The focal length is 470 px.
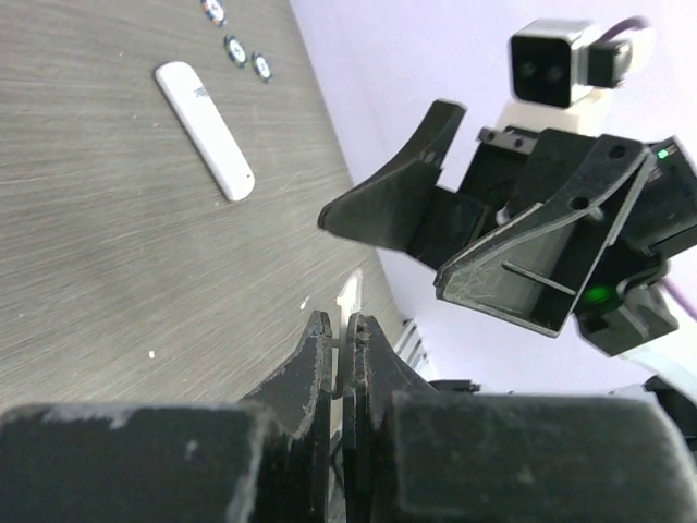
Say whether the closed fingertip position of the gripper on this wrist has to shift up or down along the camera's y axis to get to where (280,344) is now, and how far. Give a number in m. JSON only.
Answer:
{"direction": "down", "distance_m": 0.071}

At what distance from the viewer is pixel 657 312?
1.124 ft

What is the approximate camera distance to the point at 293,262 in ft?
1.89

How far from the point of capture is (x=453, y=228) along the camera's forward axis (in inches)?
11.33

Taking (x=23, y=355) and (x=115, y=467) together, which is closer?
(x=115, y=467)

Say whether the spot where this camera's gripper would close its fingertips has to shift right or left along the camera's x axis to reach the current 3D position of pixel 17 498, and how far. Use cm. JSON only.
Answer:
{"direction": "left", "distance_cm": 2.0}

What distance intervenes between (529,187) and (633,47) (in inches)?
3.73

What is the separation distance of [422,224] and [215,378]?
0.759ft

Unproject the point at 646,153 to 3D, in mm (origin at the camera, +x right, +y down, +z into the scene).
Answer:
(139, -50, 215)

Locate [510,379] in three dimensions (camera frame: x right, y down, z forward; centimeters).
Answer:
(29.5, 21.5, 85.1)

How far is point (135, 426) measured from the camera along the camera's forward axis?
1.29 inches

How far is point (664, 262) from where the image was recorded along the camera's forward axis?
1.042 ft

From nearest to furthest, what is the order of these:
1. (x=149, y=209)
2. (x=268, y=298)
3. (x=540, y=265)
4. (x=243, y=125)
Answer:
(x=540, y=265), (x=149, y=209), (x=268, y=298), (x=243, y=125)

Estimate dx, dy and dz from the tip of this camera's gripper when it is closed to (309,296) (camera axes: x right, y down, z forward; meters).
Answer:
(-0.046, 0.025, 0.436)

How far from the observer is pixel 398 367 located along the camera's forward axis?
94 mm

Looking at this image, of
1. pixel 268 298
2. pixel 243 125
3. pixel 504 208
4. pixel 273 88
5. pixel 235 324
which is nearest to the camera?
pixel 504 208

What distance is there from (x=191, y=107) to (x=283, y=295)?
0.22 metres

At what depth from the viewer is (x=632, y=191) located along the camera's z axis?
22.0 cm

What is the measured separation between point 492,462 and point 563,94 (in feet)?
0.92

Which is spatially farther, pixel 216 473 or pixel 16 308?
pixel 16 308

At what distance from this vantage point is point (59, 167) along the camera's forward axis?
0.33m

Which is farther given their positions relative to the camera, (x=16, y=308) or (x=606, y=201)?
(x=16, y=308)

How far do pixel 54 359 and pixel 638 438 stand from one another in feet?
1.10

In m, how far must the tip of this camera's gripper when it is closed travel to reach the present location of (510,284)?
0.10

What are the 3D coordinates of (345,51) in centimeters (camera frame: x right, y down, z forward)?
(-0.4, -35.4, 79.3)

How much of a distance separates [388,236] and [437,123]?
0.254ft

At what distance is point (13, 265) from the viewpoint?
11.30 inches
